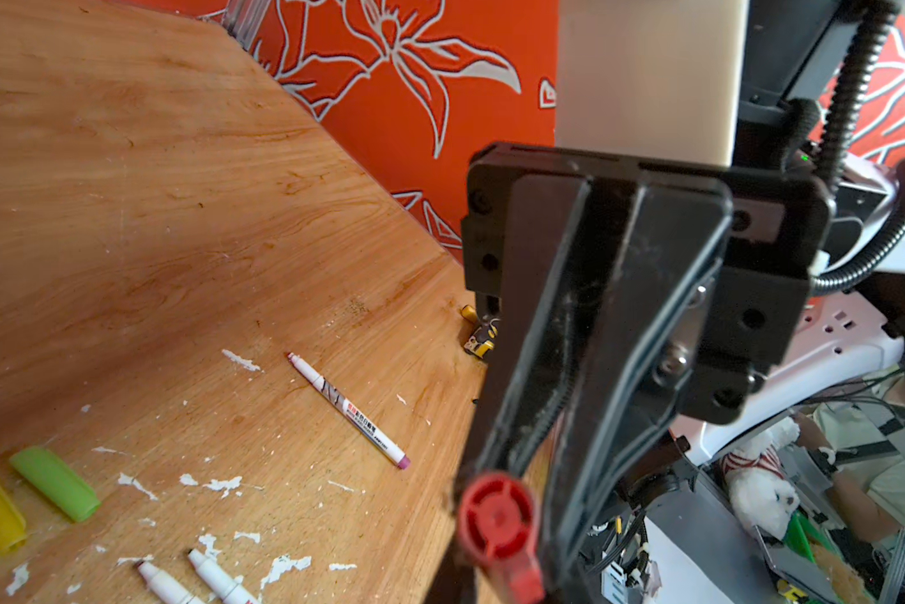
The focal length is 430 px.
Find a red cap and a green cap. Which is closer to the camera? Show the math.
Red cap: at (499, 519), depth: about 6.5 cm
Green cap: at (35, 463), depth: about 20.9 cm
Compare the depths: 6.5 < 20.9
Closer: red cap
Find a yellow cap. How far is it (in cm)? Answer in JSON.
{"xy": [1, 535], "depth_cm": 19.0}
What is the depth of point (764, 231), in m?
0.115
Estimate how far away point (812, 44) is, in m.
0.152
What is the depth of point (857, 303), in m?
0.364
